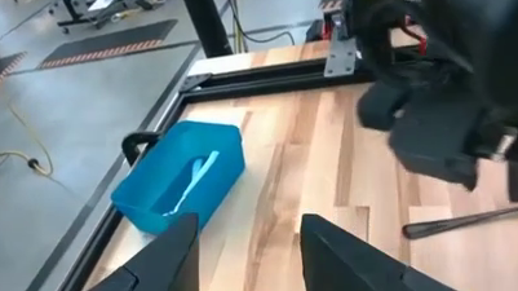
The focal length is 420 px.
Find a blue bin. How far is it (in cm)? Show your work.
Location: (162, 184)
Endpoints: (141, 229), (229, 126)
Apparent size = √((229 − 141)² + (229 − 126)²) = 135 px
Physical size ≈ 19.8 cm
Depth = focal length × physical size ÷ apparent size = 420 × 19.8 ÷ 135 = 61.6 cm
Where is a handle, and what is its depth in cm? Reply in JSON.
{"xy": [425, 229], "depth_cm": 46.1}
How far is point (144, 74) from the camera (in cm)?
315.9
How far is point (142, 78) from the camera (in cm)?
310.7
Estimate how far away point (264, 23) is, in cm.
312.7
